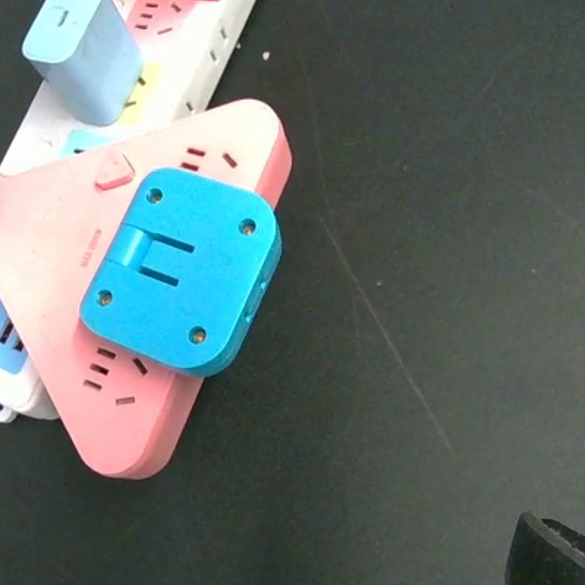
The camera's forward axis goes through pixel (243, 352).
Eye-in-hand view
I'm trying to figure out where the light blue plug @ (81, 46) is compared to the tips of the gripper fingers. Can you give me x, y, z in cm? The axes follow the camera: x right, y down, z forward. (-6.5, -15.4, 13.1)
